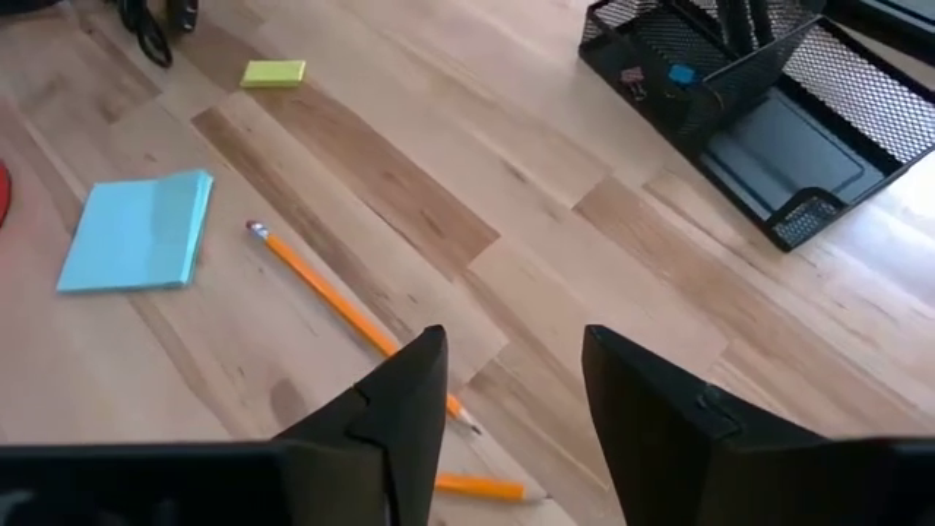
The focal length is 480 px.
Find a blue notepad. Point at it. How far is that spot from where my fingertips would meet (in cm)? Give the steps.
Where the fingertips would meet: at (522, 343), depth ≈ 10.9 cm
Blue notepad: at (138, 235), depth ≈ 29.4 cm
Forward = object depth - fingertip depth = 29.4 - 10.9 = 18.5 cm
Right of the fingertips ≈ -22.2 cm
Down from the fingertips ≈ -3.5 cm
Total distance = √(forward² + right² + down²) = √(18.5² + (-22.2)² + (-3.5)²) = 29.1 cm
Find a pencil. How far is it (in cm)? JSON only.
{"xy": [352, 314], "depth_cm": 26.9}
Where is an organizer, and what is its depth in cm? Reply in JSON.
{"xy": [794, 116], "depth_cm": 31.8}
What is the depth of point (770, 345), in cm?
25.6
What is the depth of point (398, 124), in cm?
33.3
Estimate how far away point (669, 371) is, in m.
0.081
